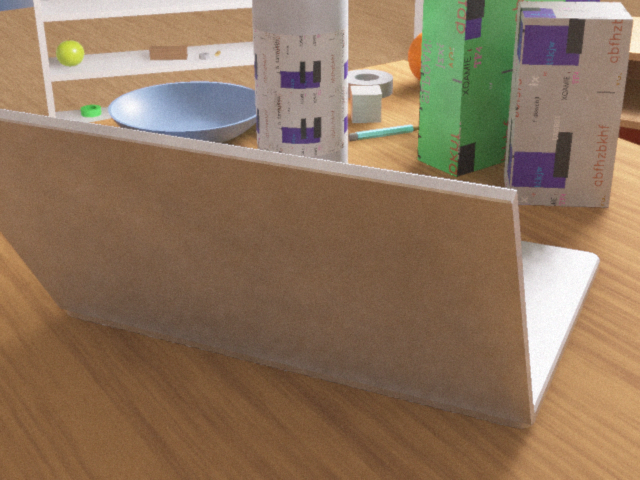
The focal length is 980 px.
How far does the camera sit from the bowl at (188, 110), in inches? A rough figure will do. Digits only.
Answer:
45
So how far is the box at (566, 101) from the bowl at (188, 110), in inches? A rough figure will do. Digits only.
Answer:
18
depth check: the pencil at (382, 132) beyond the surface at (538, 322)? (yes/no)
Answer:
yes
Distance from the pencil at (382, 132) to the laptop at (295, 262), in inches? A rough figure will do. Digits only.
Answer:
22
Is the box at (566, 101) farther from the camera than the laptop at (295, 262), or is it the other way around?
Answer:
box
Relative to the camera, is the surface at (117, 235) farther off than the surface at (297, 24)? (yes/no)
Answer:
no
